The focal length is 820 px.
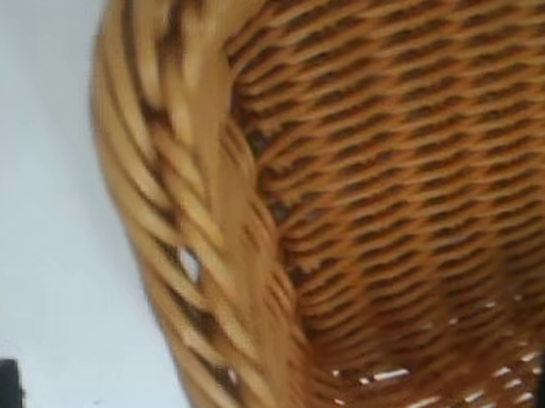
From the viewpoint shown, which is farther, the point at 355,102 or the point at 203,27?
the point at 355,102

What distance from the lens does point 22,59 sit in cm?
20.4

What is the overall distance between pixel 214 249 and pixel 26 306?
11.4 centimetres

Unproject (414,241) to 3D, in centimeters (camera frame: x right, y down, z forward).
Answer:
(4.2, 1.1, 23.9)

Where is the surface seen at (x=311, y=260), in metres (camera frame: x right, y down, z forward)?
(0.011, 0.016, 0.231)

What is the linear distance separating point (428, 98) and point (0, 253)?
0.399 feet

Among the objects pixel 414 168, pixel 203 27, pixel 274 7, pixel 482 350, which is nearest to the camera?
pixel 203 27

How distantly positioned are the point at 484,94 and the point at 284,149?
0.199 ft

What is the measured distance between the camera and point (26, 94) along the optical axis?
8.12 inches

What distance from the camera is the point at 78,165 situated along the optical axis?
0.22 metres

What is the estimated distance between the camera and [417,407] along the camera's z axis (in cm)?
25.0

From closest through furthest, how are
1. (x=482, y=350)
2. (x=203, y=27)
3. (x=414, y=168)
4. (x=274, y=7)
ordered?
(x=203, y=27), (x=274, y=7), (x=414, y=168), (x=482, y=350)

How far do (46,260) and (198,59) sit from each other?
0.389ft

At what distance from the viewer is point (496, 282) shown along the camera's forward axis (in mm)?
255

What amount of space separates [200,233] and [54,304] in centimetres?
11.3

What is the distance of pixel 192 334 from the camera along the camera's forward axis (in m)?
0.13

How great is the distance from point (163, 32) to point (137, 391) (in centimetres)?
15.1

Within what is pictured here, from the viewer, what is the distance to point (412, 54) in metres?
0.22

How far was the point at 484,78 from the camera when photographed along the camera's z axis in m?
0.23

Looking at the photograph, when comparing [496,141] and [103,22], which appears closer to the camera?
[103,22]

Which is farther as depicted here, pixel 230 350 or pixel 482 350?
pixel 482 350

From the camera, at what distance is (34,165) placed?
0.21m

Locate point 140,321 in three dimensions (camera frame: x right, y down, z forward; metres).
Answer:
(-0.038, 0.034, 0.236)
